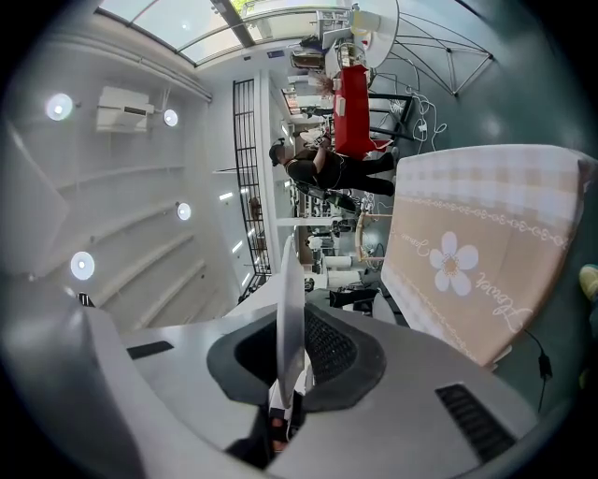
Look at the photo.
<question>Tell me how far into the scene the point at (x=412, y=171) sits, measured from the camera. Reply in plain English.</question>
<answer>As far as I can tell, the point at (x=412, y=171) is 0.43 meters from the camera.</answer>
<question>Who's farther from the camera here, the point at (x=387, y=269) or the point at (x=240, y=310)? Reply in plain English.</question>
<answer>Ranking the point at (x=387, y=269) and the point at (x=240, y=310) by depth, the farther comes out as the point at (x=240, y=310).</answer>
<question>So is the point at (x=194, y=135) further from the camera than 3 meters, would you say? (Y/N)</question>
<answer>Y</answer>
<question>How far away from the viewer does the point at (x=199, y=197) sit? Reply in plain English.</question>
<answer>The distance between the lens and the point at (x=199, y=197) is 5.01 meters.</answer>
<question>Order the point at (x=209, y=212) and the point at (x=218, y=308) by distance to the camera: which is closest? Reply in plain English.</question>
<answer>In the comparison between the point at (x=209, y=212) and the point at (x=218, y=308), the closer to the camera is the point at (x=209, y=212).</answer>
<question>What's the as-the-crow-flies distance from the point at (x=194, y=135) to the point at (x=387, y=269)? Reply in plain English.</question>
<answer>Measured in 3D, the distance from the point at (x=194, y=135) to the point at (x=387, y=269) is 6.74 meters.</answer>
<question>For the log: distance between the point at (x=209, y=212) and the point at (x=240, y=310)? Reply in plain English.</question>
<answer>From the point at (x=209, y=212) to the point at (x=240, y=310) it is 4.51 meters.</answer>
